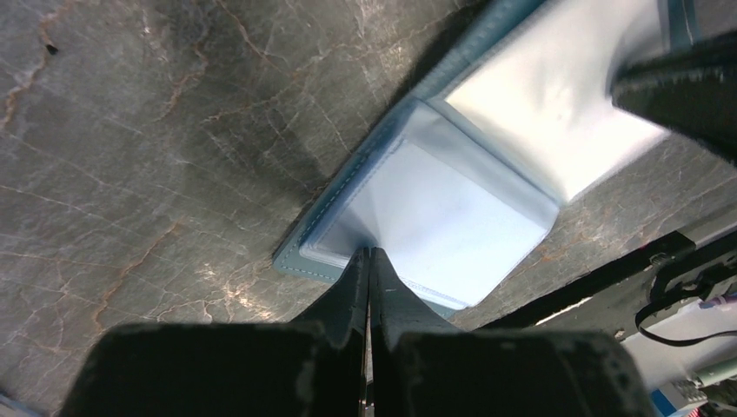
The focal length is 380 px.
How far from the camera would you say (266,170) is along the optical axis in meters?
0.120

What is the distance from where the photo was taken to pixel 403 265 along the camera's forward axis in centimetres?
15.8

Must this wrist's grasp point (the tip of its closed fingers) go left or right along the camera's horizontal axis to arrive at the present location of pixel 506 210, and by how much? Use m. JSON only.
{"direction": "right", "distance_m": 0.055}

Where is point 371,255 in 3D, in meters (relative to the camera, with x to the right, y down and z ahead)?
(-0.001, 0.016, 0.134)

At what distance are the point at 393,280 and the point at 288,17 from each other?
0.075m

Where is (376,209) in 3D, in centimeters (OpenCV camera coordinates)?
(0.1, 0.0, 13.6)

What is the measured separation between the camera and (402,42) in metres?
0.106

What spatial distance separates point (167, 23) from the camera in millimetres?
86

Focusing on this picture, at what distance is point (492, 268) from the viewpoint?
6.84 inches

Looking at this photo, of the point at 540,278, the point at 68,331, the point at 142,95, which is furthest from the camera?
the point at 540,278

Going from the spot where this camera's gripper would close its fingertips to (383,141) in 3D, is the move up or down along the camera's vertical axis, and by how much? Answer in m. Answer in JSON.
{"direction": "up", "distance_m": 0.041}

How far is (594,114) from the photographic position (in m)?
0.140

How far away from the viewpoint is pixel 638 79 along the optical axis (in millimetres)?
125

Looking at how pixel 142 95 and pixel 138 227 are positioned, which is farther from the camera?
pixel 138 227

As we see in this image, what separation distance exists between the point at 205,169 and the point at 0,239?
6.1cm

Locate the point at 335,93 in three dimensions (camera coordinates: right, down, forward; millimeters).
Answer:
(-12, -34, 110)

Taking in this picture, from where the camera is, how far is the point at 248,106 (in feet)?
0.343

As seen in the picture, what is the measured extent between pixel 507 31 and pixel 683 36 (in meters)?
0.074

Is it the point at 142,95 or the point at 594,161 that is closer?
the point at 142,95

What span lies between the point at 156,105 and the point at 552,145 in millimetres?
134

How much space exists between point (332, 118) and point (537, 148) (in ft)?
0.264

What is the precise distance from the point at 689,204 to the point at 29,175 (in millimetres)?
300

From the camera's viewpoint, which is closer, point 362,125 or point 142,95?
point 142,95

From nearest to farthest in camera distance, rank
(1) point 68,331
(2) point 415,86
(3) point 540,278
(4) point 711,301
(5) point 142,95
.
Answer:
(5) point 142,95, (2) point 415,86, (1) point 68,331, (3) point 540,278, (4) point 711,301

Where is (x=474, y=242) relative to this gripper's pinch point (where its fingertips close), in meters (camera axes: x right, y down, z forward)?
(0.044, -0.004, 0.010)

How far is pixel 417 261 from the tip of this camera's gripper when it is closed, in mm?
22

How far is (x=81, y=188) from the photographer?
0.346ft
